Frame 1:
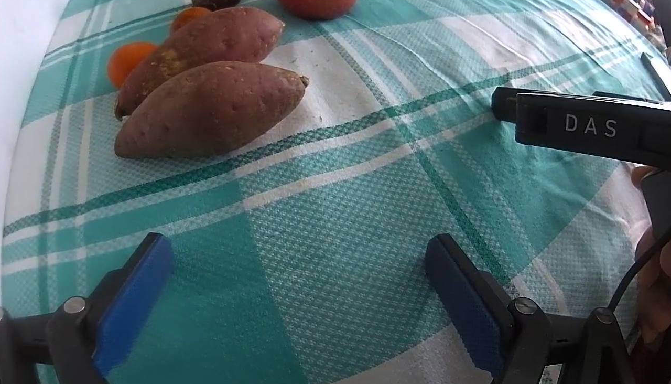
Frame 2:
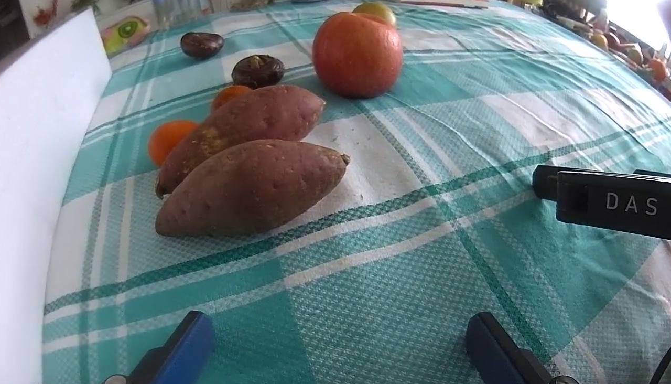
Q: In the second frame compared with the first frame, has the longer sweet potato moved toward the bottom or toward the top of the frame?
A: Toward the bottom.
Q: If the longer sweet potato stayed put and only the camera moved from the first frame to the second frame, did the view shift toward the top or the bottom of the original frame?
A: The top.
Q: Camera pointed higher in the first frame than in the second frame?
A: No.
